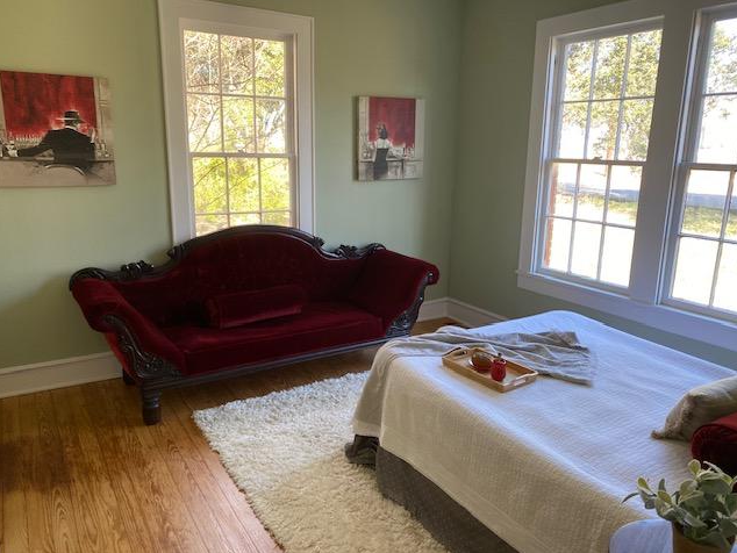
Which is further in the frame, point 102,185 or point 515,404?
point 102,185

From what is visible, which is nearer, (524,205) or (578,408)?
(578,408)

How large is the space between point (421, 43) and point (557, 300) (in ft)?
7.44

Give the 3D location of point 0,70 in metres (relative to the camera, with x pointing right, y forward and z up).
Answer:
(-1.99, 3.01, 1.12)

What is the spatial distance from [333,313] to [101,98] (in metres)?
1.94

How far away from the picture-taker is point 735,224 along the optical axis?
305 cm

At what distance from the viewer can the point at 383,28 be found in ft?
13.8

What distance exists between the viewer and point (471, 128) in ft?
15.2

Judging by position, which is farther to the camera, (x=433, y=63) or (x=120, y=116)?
(x=433, y=63)

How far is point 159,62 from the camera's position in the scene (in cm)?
344

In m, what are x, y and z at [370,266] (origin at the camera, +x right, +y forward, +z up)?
(0.01, 4.27, 0.08)

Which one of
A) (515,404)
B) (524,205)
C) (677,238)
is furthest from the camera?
(524,205)

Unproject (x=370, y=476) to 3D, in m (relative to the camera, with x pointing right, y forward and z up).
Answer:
(0.01, 2.55, -0.92)

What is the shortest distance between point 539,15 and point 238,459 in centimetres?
350

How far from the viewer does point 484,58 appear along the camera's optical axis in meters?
4.43

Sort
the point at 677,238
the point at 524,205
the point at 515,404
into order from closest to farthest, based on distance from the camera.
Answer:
1. the point at 515,404
2. the point at 677,238
3. the point at 524,205

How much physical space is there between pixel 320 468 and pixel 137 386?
1.25 meters

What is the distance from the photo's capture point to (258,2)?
3.67 meters

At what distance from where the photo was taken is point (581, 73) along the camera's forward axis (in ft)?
12.4

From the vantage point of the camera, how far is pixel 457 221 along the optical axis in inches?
192

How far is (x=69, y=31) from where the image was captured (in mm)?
3167

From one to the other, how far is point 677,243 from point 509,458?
2.19 m

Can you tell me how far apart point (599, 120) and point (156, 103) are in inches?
113
